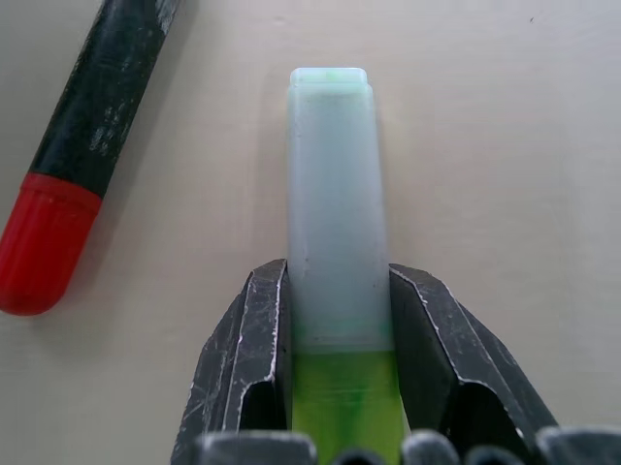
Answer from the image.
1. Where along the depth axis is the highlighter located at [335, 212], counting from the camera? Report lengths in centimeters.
8.9 cm
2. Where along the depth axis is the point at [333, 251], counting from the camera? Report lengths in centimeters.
8.7 cm
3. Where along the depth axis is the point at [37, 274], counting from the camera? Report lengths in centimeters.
9.3 cm
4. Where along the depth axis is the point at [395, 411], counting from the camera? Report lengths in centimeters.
8.2 cm
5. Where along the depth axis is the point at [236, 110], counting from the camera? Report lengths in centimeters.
11.5 cm
